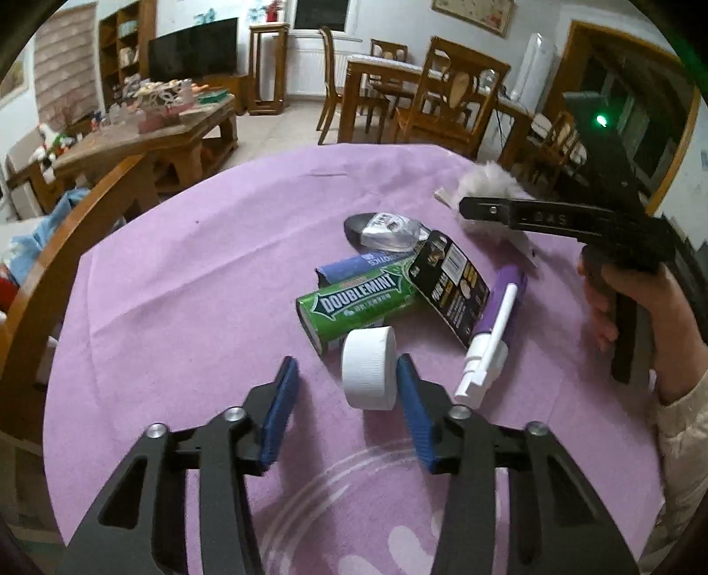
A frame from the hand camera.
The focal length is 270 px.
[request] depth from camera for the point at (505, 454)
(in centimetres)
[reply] Approximately 6 centimetres
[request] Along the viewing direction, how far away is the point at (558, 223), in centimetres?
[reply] Approximately 12 centimetres
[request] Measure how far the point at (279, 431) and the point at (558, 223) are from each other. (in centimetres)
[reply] Approximately 17 centimetres
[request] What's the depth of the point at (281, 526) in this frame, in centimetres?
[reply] Approximately 8 centimetres
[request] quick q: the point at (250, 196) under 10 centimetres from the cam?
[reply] Nope
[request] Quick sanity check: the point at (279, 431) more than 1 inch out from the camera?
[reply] Yep
